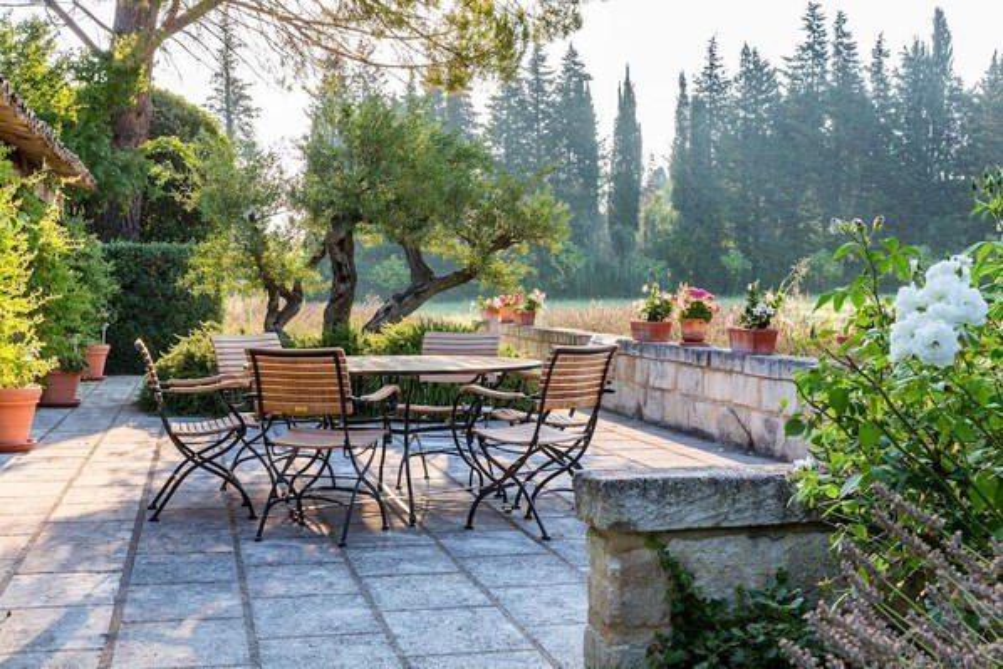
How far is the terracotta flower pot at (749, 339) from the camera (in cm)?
784.8
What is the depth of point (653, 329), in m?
9.414
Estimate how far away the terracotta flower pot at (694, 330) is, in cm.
878.1
